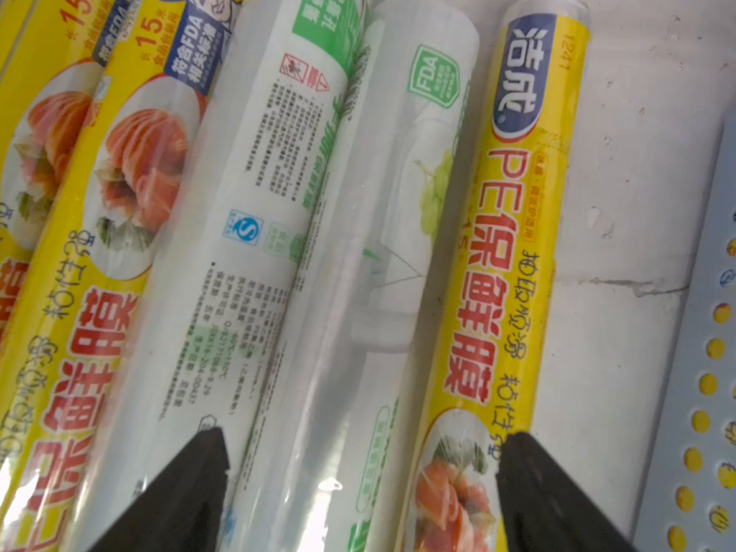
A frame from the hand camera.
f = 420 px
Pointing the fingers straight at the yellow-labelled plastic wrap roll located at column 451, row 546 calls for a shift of 1.1 inches to the right and 3.0 inches down.
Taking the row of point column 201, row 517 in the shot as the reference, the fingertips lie above it.
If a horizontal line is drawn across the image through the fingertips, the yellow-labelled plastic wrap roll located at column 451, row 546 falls below it.
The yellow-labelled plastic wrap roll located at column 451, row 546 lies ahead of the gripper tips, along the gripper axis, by 0.8 inches.
